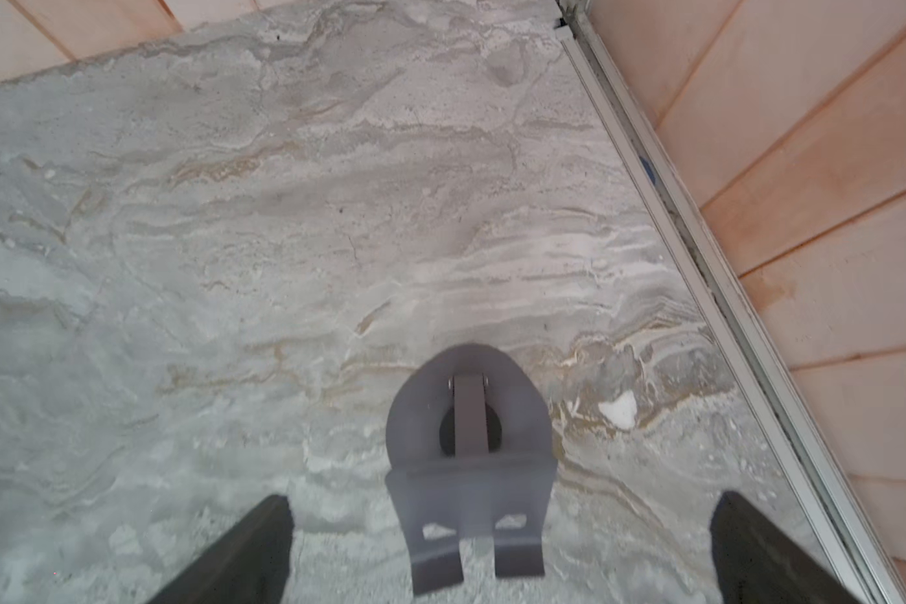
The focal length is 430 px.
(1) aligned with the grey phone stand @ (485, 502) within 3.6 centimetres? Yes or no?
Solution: no
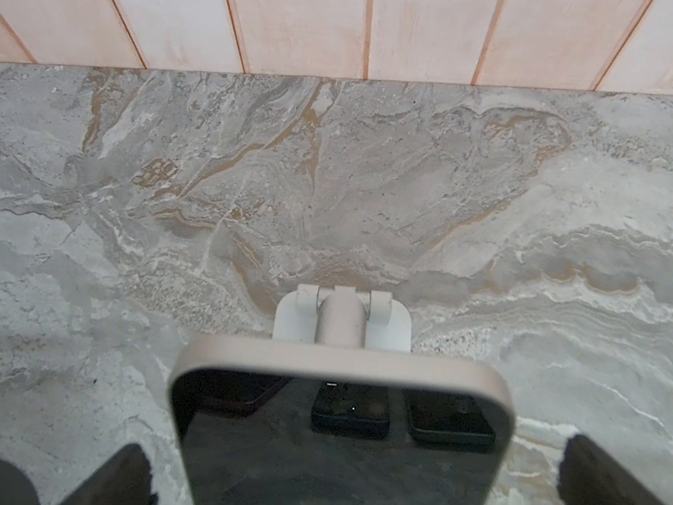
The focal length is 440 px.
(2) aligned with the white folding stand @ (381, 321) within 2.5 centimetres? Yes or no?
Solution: no
